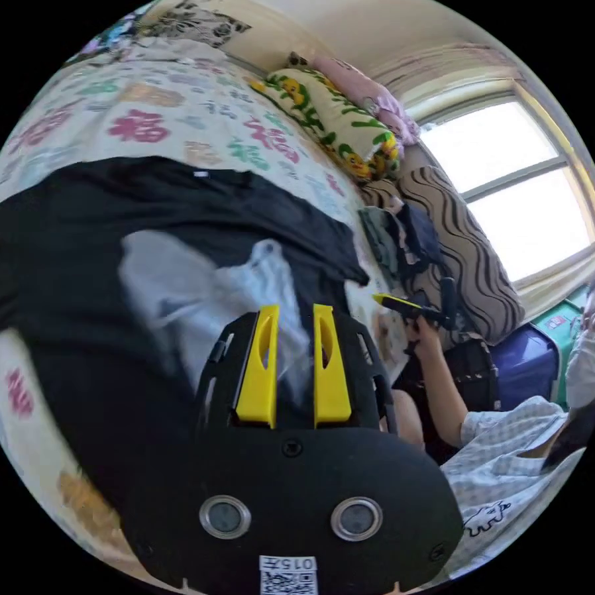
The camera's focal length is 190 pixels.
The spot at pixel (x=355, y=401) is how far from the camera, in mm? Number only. 63
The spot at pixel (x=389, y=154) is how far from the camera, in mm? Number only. 899
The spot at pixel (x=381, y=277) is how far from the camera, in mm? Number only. 771
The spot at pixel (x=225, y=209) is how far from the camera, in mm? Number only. 291
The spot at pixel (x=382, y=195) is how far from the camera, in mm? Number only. 1020
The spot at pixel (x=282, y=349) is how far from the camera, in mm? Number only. 298
